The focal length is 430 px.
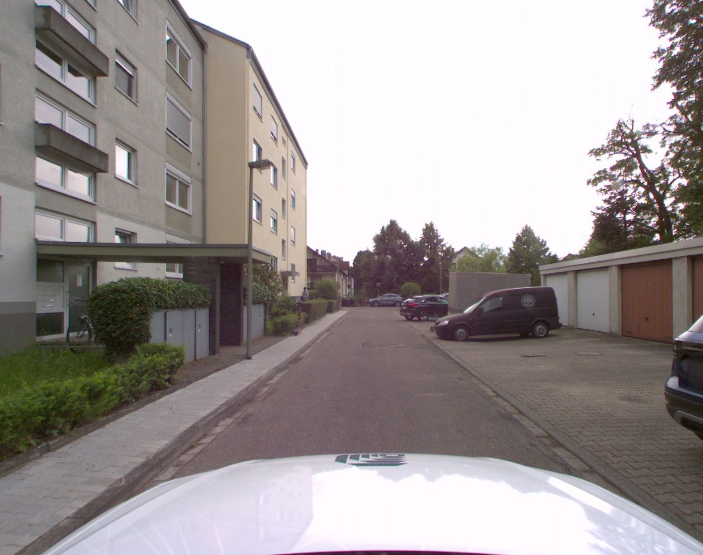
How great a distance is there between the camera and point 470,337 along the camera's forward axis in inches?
616

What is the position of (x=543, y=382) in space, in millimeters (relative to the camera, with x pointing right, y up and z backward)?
(3192, -1730, -6967)

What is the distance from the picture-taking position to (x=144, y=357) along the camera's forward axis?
595 centimetres

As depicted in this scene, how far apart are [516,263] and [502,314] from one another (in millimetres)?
42831

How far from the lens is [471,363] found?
9.21 m

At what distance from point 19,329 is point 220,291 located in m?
4.41

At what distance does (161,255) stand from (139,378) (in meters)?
4.82

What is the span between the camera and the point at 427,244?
55.8 m

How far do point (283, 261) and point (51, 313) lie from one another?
59.9ft

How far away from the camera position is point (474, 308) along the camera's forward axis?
47.0 ft

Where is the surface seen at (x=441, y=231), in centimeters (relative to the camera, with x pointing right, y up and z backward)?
(1183, 592, -5595)

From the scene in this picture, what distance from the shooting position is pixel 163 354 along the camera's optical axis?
648 centimetres

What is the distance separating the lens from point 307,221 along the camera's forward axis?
38350 mm

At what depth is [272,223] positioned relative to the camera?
26.5 m

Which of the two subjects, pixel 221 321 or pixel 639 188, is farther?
pixel 639 188

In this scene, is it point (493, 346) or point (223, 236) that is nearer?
point (493, 346)

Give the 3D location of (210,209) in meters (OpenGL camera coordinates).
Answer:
(-6.60, 3.12, -20.35)

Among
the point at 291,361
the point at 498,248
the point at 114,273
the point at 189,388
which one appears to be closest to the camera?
the point at 189,388

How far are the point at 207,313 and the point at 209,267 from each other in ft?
3.58

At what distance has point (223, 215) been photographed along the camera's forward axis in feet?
66.6

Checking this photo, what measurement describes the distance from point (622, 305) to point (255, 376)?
38.7 ft

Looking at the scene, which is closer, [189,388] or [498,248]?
[189,388]

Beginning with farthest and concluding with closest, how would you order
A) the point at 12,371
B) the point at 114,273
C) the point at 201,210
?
1. the point at 201,210
2. the point at 114,273
3. the point at 12,371
